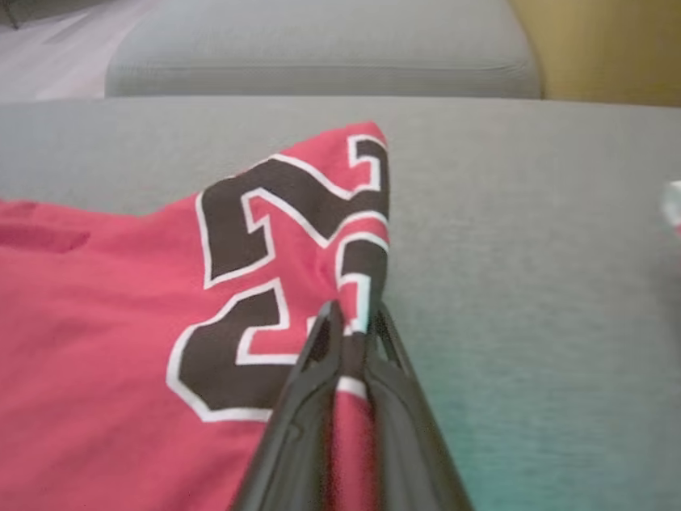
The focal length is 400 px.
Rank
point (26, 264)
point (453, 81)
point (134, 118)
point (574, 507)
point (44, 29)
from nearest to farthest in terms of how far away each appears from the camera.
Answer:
point (574, 507) < point (26, 264) < point (134, 118) < point (453, 81) < point (44, 29)

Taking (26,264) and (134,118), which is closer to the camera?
(26,264)

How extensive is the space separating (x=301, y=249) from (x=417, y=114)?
20.3 cm

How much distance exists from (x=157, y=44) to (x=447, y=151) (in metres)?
0.441

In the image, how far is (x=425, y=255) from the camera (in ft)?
0.617

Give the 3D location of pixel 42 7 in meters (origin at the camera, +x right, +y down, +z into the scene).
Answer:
(-1.413, -1.176, 1.902)

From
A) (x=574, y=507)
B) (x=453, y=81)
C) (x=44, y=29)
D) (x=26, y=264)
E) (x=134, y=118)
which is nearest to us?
(x=574, y=507)

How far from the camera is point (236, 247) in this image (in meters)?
0.135

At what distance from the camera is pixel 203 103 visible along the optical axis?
31.7 centimetres

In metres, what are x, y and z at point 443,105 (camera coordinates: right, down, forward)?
(0.076, -0.110, 0.298)

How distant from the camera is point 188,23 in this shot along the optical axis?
20.71 inches

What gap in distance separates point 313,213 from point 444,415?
84 mm

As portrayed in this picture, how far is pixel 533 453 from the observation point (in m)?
0.129

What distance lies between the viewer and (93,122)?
305 mm

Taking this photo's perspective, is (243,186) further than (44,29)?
No

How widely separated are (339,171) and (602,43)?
0.443 m

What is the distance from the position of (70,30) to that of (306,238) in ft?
6.842

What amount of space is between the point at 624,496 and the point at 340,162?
14.1 centimetres

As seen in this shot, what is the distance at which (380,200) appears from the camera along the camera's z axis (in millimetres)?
113

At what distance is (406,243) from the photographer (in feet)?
0.636

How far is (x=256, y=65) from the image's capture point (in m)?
0.480

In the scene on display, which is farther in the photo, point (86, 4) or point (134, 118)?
point (86, 4)

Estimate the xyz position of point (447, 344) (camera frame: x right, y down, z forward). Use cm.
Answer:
(4.3, 3.6, 15.6)
